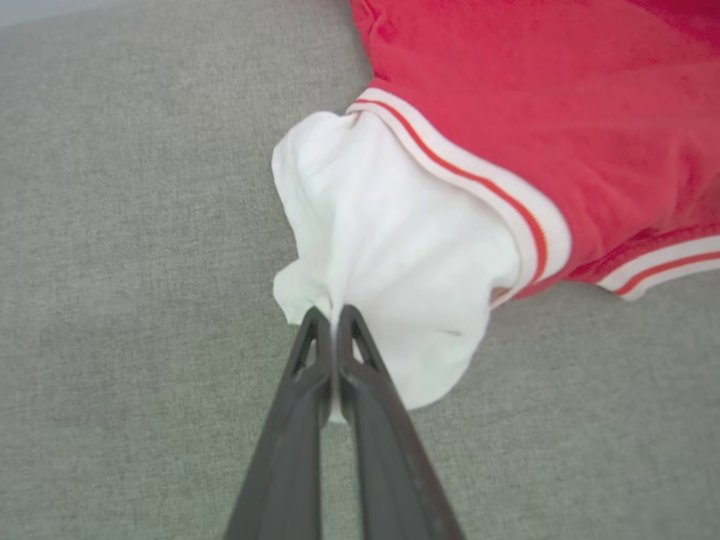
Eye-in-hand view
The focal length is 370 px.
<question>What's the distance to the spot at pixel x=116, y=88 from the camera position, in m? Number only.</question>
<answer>0.186</answer>
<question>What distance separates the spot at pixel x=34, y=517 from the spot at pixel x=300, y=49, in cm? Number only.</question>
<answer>25.7</answer>
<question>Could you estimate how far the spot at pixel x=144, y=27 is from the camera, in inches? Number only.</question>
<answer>7.6</answer>
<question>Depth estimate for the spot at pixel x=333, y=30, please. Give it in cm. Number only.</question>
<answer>19.4</answer>
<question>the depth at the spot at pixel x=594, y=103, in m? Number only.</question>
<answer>0.167</answer>
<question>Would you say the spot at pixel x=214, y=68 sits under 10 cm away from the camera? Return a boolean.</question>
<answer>False</answer>
